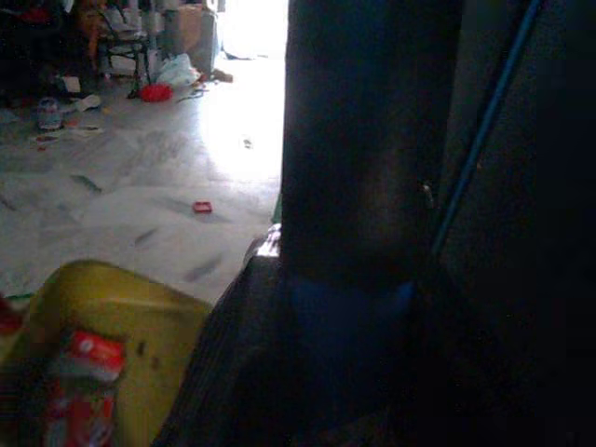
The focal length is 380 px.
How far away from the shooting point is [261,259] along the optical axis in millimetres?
74

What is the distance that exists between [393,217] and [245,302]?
0.093ft

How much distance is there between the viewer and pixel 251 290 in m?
0.066

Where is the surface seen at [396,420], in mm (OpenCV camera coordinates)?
(18, 37, 70)

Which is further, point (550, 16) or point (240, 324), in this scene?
point (550, 16)

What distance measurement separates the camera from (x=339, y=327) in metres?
0.067

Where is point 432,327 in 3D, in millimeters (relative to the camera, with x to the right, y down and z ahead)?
(23, 18, 64)

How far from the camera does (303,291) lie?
0.219 feet

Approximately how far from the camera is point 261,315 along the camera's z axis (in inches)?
2.46

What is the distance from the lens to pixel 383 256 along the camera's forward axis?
0.205 feet

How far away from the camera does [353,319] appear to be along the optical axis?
0.217 feet

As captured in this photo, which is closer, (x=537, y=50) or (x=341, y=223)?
(x=341, y=223)

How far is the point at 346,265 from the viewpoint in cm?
6.3

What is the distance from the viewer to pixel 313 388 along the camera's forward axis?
2.79 inches

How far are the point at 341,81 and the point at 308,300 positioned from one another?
0.037 metres

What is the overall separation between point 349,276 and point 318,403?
0.089ft

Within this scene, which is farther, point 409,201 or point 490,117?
point 490,117

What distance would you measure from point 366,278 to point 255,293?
0.76 inches

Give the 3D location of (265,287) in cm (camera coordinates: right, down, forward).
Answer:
(-0.6, 1.2, 6.8)

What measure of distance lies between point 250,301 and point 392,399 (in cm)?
3.4
